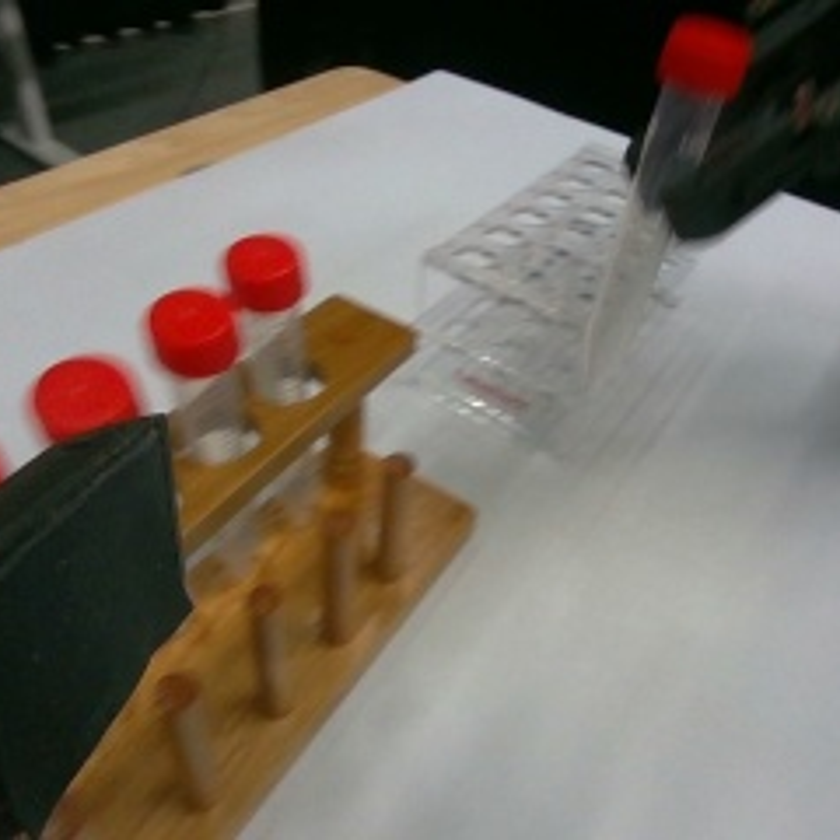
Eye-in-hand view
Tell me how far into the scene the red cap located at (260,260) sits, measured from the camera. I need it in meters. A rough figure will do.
0.19 m from the camera.
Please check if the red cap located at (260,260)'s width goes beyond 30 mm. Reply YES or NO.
NO
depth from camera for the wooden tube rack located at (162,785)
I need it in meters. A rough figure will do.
Around 0.21 m.
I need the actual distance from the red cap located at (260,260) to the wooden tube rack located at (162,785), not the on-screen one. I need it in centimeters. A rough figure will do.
approx 15 cm
